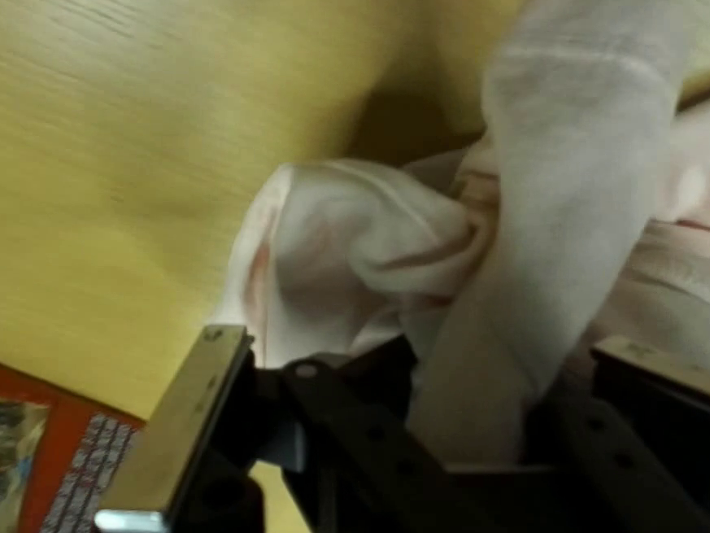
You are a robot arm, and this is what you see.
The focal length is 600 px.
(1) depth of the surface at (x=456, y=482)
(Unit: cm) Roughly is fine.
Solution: About 8 cm
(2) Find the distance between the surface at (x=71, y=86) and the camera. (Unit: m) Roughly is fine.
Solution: About 0.22 m
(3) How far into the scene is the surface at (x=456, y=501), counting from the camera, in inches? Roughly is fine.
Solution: About 3 in
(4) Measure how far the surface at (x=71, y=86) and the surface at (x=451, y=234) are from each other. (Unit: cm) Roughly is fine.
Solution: About 16 cm
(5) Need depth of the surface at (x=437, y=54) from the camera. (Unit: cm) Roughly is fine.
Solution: About 21 cm
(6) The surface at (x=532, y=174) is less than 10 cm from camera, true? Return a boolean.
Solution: False
